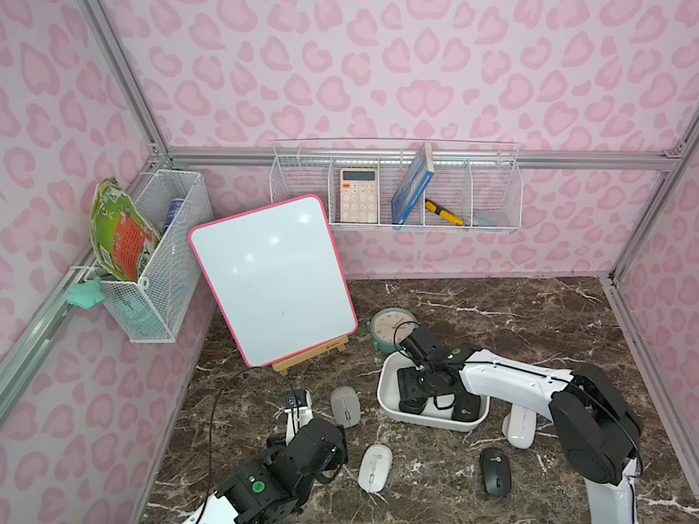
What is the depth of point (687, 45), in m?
0.81
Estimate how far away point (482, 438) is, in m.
0.92
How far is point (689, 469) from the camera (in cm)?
88.9
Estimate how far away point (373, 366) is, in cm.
103.8
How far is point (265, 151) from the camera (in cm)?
94.1
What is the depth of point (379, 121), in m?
0.93
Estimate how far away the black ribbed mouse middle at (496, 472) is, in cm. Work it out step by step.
Physical size ≈ 9.8 cm
Endpoints: (496, 447), (496, 497)
Size in the image = 497 − 447 = 50 px
Focal length ≈ 410 px
Distance from the camera = focal length × physical size ÷ size in the image = 410 × 9.8 ÷ 50 = 80.4 cm
